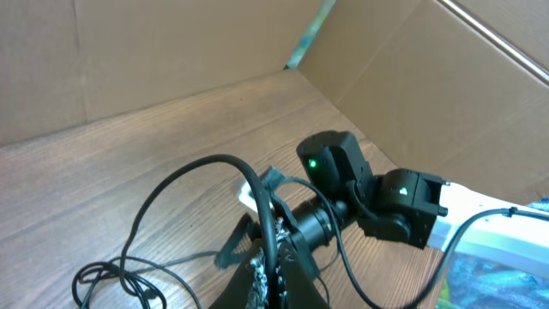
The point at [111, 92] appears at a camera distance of 57 centimetres.
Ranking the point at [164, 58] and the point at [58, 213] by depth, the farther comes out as the point at [164, 58].
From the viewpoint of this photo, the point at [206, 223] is 56 centimetres away.
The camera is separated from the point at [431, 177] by 32 centimetres.
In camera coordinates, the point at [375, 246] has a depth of 71 centimetres.
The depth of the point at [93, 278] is 43 centimetres.
